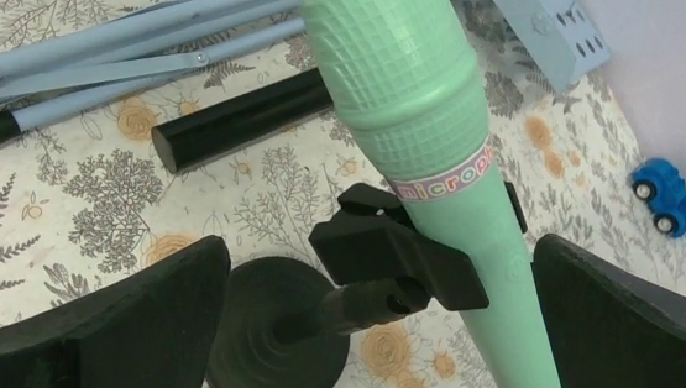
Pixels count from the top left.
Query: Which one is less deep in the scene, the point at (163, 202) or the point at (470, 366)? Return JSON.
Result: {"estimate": "point at (163, 202)"}
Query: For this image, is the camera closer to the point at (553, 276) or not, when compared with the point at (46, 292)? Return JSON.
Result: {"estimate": true}
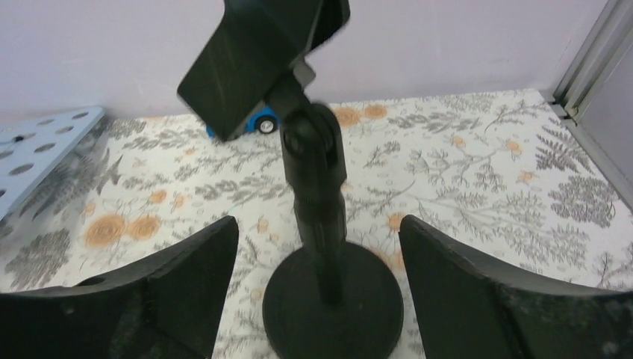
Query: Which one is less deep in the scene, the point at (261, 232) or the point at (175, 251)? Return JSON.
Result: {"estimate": "point at (175, 251)"}
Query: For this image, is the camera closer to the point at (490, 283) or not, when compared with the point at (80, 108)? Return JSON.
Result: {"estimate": true}
